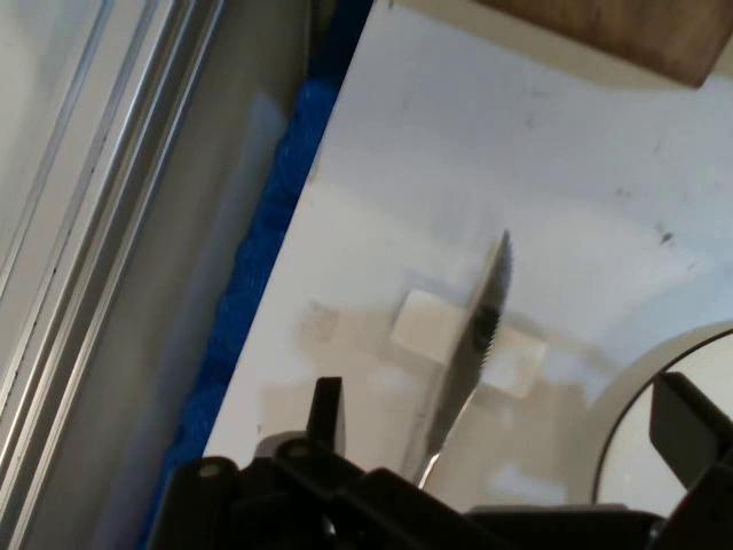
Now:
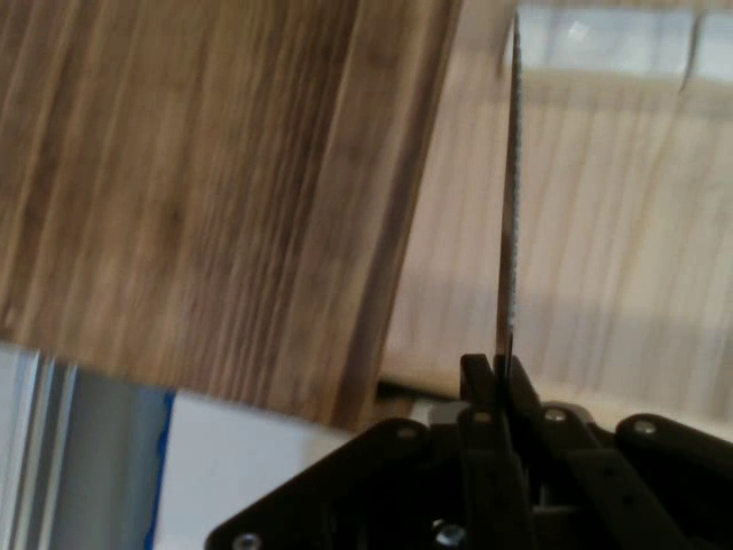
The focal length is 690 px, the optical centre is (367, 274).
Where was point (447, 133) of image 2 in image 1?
out of view
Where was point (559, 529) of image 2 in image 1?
on the gripper
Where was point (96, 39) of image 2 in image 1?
out of view
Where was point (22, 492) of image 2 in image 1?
[148, 98]
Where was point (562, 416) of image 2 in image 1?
on the gripper
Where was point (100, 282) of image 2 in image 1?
out of view
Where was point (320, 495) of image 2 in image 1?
on the gripper
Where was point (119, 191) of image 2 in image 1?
out of view
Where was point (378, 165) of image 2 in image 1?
out of view
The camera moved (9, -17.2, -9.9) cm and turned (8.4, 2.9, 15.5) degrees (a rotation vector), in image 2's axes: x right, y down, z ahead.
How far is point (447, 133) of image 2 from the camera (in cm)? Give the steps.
In image 1: out of view, so can't triangulate
Estimated depth ~ 45.1 cm
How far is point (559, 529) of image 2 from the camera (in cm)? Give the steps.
In image 1: it moves with the camera, so can't triangulate
Estimated depth ~ 10.5 cm
